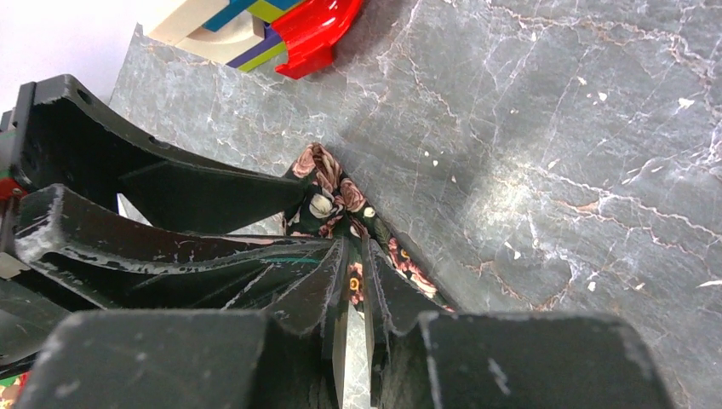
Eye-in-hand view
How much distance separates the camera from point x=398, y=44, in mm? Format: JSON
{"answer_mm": 208}

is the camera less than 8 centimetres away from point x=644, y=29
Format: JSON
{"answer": false}

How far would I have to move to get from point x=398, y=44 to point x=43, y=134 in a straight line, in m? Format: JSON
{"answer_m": 0.169}

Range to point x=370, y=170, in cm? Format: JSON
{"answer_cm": 21.8}

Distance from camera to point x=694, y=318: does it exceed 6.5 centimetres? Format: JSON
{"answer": true}

